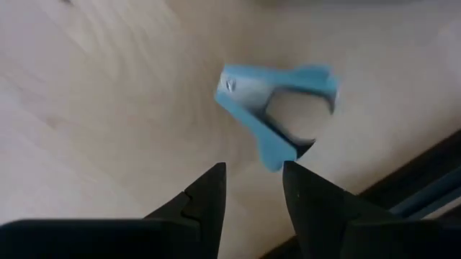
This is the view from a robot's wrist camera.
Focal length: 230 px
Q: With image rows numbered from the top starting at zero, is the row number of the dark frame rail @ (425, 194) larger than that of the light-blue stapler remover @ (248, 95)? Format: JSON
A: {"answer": "yes"}
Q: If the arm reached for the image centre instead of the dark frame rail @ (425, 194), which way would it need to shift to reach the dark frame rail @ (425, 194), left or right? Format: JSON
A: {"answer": "right"}
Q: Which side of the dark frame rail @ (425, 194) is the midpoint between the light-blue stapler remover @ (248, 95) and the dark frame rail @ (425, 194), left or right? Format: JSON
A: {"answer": "left"}
